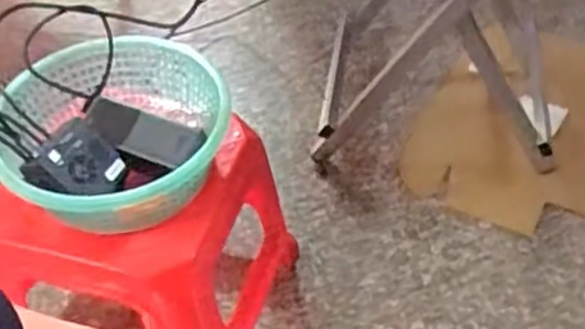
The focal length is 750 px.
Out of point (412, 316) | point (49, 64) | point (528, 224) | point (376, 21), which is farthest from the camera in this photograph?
point (376, 21)

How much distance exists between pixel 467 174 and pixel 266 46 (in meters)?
0.520

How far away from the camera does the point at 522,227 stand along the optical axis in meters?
1.140

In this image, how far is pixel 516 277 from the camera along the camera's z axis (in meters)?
1.071

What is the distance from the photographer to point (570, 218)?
1157mm

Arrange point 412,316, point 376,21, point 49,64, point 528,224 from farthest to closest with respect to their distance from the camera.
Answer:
point 376,21, point 528,224, point 412,316, point 49,64

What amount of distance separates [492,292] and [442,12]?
15.57 inches

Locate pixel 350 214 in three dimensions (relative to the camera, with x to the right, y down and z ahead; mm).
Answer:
(89, 77, 1163)

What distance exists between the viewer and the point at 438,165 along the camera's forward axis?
124.3cm

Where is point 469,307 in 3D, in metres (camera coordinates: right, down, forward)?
(0.242, 0.197, 1.037)

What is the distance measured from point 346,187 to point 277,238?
6.41 inches

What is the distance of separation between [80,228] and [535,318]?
0.616 metres

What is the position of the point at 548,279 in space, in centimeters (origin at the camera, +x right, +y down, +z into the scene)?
(36.2, 16.3, 106.3)

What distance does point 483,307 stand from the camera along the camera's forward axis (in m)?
1.039

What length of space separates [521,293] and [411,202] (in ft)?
0.726

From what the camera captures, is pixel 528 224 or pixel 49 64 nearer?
pixel 49 64

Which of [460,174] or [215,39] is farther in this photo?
[215,39]

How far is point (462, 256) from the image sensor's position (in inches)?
43.27

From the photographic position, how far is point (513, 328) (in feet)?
3.338

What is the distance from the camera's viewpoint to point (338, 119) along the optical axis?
1.178 metres

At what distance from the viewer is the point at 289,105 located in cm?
138.1

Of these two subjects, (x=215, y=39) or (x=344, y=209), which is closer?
(x=344, y=209)

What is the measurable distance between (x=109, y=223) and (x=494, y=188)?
66.5 cm
